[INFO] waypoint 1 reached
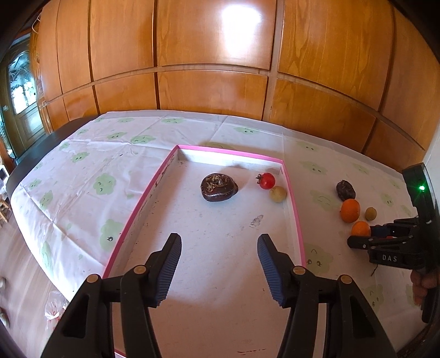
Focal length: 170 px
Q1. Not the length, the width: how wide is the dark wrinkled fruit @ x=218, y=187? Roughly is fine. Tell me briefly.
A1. It measures about 48 millimetres.

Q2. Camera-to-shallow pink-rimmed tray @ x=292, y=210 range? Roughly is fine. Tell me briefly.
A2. Somewhere near 197 millimetres.

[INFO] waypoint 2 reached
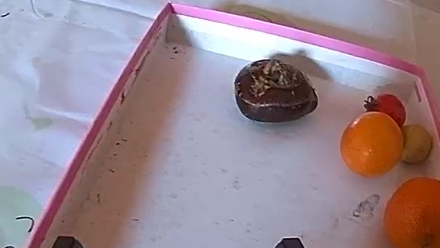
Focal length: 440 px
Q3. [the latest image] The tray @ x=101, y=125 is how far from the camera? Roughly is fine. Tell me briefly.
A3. About 210 millimetres from the camera.

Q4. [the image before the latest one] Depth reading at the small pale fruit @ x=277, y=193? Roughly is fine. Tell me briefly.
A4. The small pale fruit @ x=277, y=193 sits about 227 millimetres away.

